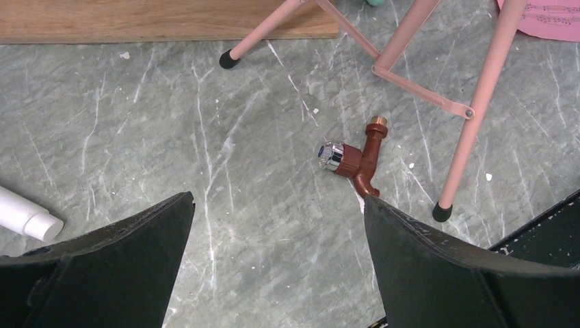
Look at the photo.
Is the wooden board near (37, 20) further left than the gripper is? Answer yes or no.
Yes.
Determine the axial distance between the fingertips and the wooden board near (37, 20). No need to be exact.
29 cm.
